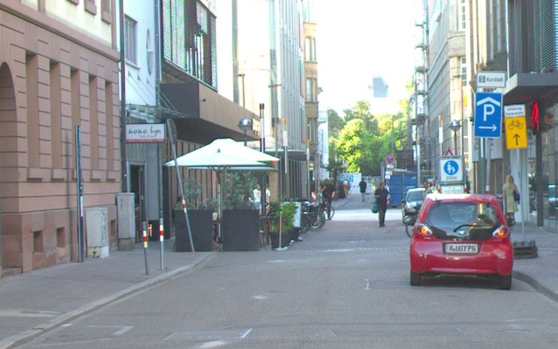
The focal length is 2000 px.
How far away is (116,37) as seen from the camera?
4656 centimetres

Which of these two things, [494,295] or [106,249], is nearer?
[494,295]

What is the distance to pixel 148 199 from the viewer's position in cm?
4933

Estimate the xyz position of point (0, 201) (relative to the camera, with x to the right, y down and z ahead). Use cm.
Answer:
(-425, 41, 3069)

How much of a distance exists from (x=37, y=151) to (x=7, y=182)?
295 cm

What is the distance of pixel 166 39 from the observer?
58.0 metres

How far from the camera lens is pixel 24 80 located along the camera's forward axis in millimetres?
35763

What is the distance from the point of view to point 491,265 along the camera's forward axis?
1206 inches

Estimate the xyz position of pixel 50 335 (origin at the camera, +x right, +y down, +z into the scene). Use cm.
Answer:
(-255, 179, 2244)

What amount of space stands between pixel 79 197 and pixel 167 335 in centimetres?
1913

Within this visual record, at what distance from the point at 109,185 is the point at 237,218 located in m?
4.30

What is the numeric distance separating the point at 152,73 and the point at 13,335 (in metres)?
32.3

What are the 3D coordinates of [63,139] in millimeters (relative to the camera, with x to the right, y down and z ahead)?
(-4177, -671, 39104)

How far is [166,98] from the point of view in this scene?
187 feet

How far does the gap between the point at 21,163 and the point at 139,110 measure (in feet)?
48.1

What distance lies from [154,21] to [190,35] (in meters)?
6.76

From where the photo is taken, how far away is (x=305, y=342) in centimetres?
2025

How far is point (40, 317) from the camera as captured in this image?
2496 centimetres

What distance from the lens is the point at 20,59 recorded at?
34686mm
